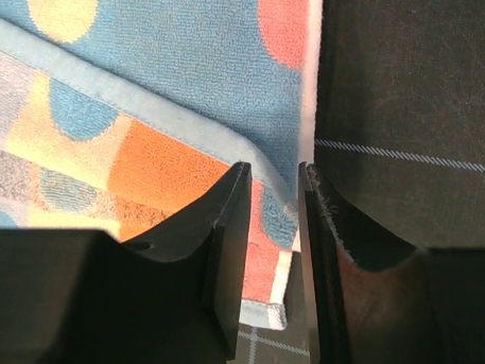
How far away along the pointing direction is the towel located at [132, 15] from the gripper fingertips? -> Approximately 7.9 centimetres.
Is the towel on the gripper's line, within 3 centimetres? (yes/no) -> No.
